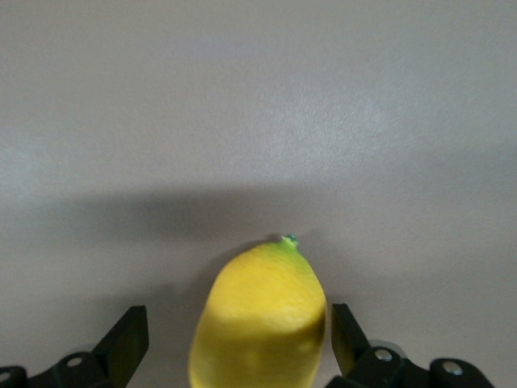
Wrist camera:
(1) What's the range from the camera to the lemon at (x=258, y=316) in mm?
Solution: about 133 millimeters
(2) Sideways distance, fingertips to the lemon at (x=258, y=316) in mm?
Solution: right: 10 millimeters
